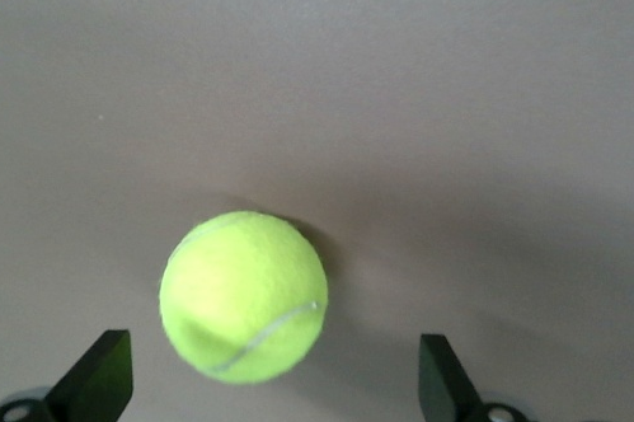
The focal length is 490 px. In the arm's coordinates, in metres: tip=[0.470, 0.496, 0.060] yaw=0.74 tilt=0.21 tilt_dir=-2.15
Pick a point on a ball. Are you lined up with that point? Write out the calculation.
Ball: pixel (242, 296)
Where the gripper would land: (279, 343)
Offset right in the picture ≈ -0.010 m
Offset up in the picture ≈ 0.019 m
Picture right, in the arm's axes = (cos(yaw), sin(yaw)) = (cos(0.74), sin(0.74)) = (0.738, 0.674)
Picture up, in the arm's axes = (-sin(yaw), cos(yaw)) = (-0.674, 0.738)
Move = offset right × picture right + offset up × picture up = -0.010 × (0.738, 0.674) + 0.019 × (-0.674, 0.738) = (-0.020, 0.007) m
Target = tip + move = (0.470, 0.496) + (-0.020, 0.007) = (0.450, 0.503) m
Distance to move = √((-0.020)² + 0.007²) = 0.021 m
Lined up (within 0.02 m)? 0.021 ≥ 0.02, so no
